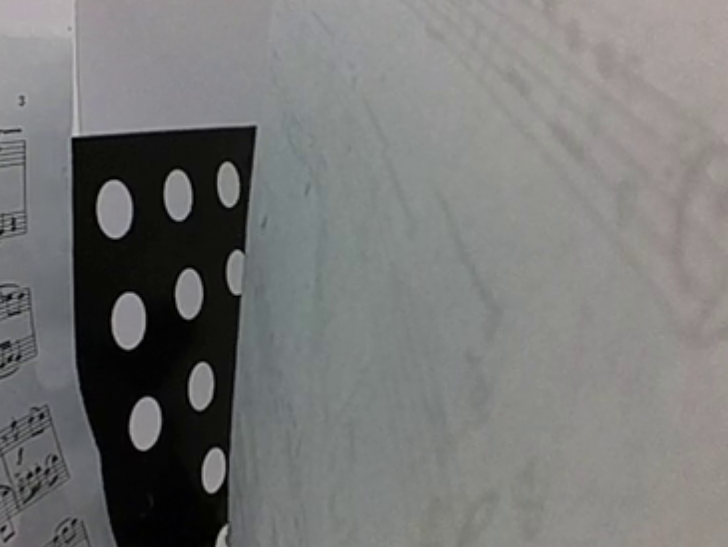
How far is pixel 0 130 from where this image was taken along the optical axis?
169mm

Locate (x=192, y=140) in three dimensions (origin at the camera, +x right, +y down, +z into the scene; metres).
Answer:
(-0.074, -0.057, 0.283)

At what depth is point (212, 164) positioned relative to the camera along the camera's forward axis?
30.0 centimetres

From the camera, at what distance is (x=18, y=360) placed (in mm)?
186

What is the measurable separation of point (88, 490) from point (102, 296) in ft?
0.228

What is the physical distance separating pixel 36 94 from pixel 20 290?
58mm

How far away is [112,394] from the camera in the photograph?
236 millimetres

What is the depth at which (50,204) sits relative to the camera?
0.190m

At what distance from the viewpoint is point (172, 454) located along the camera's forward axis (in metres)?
0.271

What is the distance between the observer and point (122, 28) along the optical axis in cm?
73.3

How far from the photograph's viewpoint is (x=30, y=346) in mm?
190

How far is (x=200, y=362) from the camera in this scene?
291mm

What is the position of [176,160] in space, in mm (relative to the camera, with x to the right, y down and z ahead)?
(-78, -47, 273)

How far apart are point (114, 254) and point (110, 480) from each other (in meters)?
0.084

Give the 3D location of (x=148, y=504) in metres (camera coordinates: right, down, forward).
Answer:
(-0.086, 0.094, 0.255)
